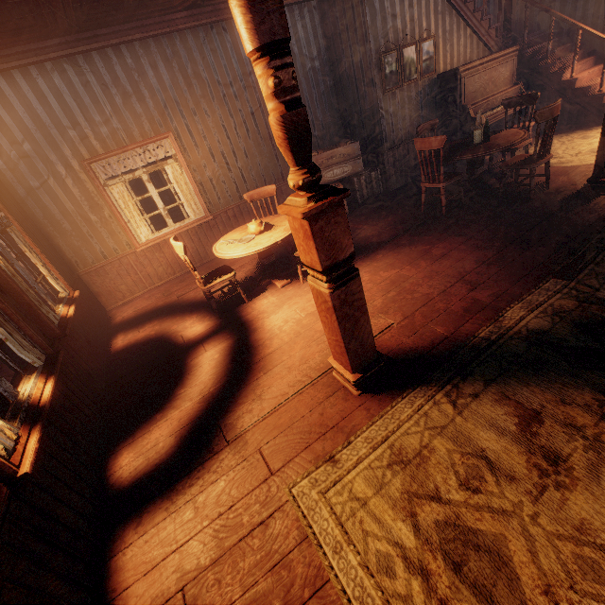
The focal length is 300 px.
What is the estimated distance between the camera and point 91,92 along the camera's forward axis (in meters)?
4.82

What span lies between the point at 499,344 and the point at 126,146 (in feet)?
20.4

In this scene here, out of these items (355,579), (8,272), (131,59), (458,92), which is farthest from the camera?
(458,92)

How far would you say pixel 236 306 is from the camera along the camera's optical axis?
4.55 metres

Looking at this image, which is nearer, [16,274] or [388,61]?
[16,274]

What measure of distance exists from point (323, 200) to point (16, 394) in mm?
2749

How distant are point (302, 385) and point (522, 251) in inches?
120

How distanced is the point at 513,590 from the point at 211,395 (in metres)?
2.62

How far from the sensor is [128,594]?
6.22 feet

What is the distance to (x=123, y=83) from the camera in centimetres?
498

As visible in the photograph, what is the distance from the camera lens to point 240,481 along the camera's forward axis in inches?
89.9

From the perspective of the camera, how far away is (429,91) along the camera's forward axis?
654 cm

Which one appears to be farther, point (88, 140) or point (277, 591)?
point (88, 140)

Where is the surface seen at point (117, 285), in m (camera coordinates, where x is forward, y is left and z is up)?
(5.90, 3.60, 0.34)

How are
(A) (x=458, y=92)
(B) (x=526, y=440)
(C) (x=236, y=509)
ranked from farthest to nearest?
(A) (x=458, y=92)
(C) (x=236, y=509)
(B) (x=526, y=440)

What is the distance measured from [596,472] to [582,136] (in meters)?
7.36

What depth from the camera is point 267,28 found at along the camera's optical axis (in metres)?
1.41

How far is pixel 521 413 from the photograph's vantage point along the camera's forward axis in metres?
2.05

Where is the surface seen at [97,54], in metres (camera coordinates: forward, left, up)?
(4.71, 3.19, 3.87)

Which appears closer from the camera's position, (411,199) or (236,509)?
(236,509)

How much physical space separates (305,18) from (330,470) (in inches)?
309

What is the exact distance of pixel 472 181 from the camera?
17.5 feet

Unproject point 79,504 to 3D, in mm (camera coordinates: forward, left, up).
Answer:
(2248, 1654, -1500)
